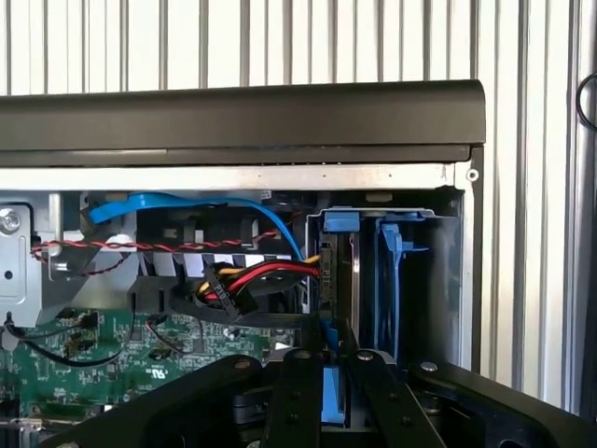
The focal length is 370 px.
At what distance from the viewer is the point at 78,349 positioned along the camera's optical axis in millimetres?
324

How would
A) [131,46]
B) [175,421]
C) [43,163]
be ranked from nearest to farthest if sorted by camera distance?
[175,421]
[43,163]
[131,46]

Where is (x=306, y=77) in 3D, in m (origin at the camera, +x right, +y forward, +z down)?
(0.007, 0.330, -0.135)

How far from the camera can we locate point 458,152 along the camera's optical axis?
15.1cm

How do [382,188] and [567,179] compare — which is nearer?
[382,188]

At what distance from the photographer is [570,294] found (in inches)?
12.13

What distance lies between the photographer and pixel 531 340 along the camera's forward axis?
1.024 ft

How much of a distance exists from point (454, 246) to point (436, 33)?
226 millimetres

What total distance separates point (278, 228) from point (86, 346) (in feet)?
0.76

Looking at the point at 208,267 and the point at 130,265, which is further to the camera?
the point at 130,265

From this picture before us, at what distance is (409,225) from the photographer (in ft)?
0.67

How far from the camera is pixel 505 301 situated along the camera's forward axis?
31.4 cm

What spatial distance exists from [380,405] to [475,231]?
97mm

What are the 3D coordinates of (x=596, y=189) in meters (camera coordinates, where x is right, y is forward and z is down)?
(0.245, 0.298, -0.032)

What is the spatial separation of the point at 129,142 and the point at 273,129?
0.07 metres

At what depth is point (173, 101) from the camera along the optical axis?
167 mm

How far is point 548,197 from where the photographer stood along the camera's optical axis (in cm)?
30.8

